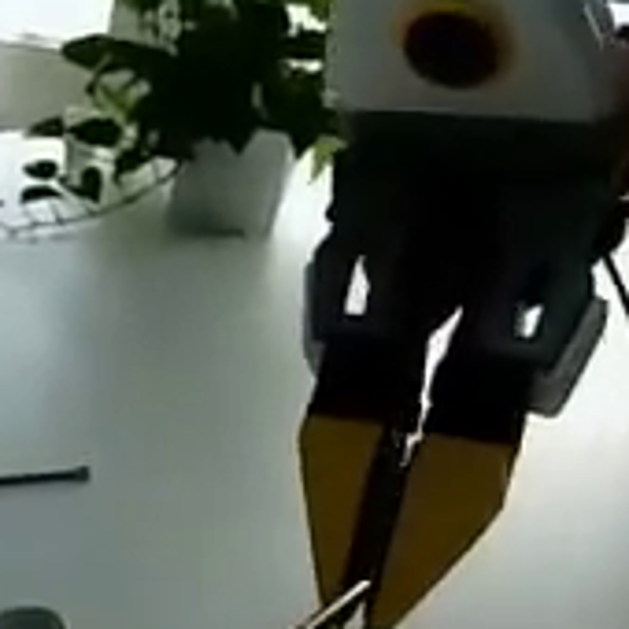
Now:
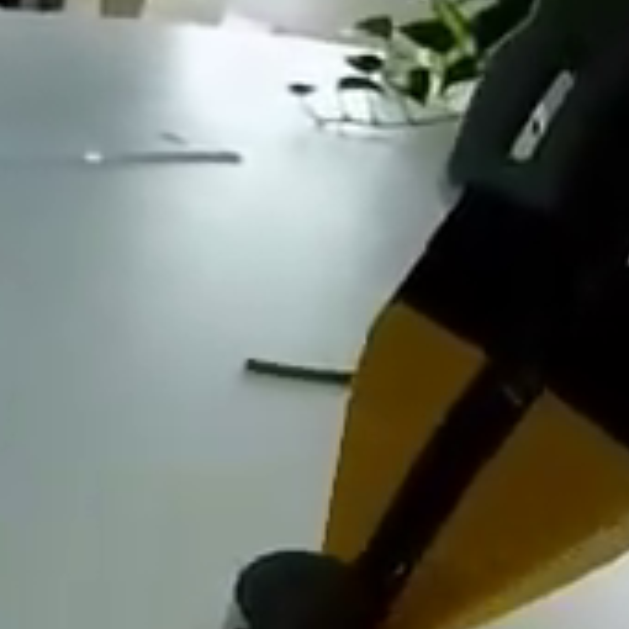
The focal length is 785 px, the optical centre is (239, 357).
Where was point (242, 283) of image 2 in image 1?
out of view
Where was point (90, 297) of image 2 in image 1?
out of view
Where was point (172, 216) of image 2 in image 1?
out of view
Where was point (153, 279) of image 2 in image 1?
out of view
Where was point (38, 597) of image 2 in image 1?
out of view
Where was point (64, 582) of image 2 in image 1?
out of view
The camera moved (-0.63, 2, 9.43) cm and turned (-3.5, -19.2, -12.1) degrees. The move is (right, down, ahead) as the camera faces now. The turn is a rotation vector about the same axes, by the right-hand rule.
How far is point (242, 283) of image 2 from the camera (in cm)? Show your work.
In image 1: out of view, so can't triangulate
Depth by eye ~ 34.4 cm
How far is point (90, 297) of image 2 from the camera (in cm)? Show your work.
In image 1: out of view, so can't triangulate
Depth by eye ~ 30.1 cm
